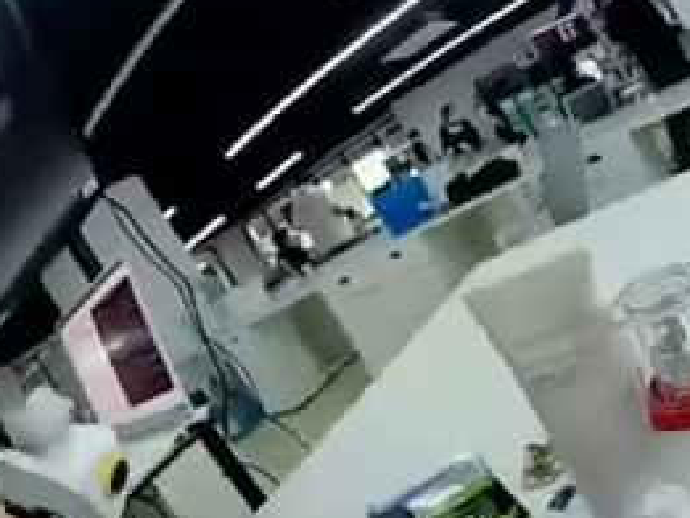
Could you work out the distance between the surface at [561, 373] and the surface at [477, 46]? Roughly is fine.
=> about 6.2 m
Quick check: how far is the surface at [101, 120] from the surface at [453, 466]? Roughly is fine.
=> about 4.3 m
camera to the surface at [352, 276] distance pls
Roughly is fine.
=> about 3.1 m
Tell me if the surface at [477, 46] is beyond 4.3 m from the camera. True or false?
=> true
How far is the surface at [453, 466] from me, looking through this camera? Roughly is fine.
=> about 0.5 m
Where along the depth axis is the surface at [458, 11], counting from the camera? Roughly is fine.
=> about 5.7 m
Where along the depth axis is the surface at [487, 321], counting from the camera? Roughly is fine.
=> about 0.2 m
